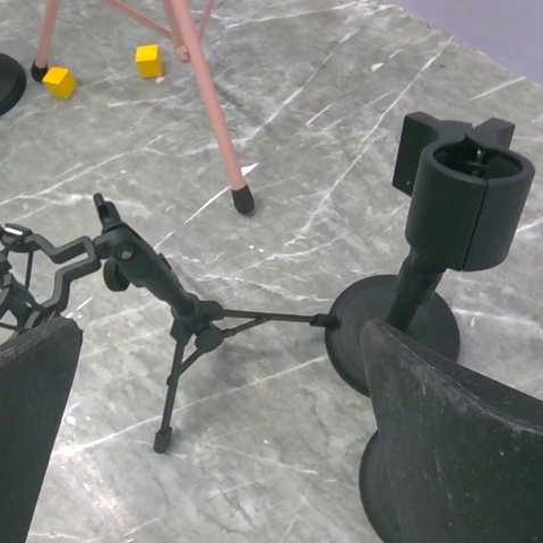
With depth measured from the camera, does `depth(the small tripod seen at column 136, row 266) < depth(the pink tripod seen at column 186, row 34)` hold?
yes
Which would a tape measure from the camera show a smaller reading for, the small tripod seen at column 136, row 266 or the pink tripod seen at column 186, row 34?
the small tripod
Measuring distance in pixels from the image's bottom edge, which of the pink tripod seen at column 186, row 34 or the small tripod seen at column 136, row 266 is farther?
the pink tripod
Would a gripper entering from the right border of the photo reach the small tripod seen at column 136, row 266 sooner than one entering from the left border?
no
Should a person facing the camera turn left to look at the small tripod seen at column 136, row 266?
no
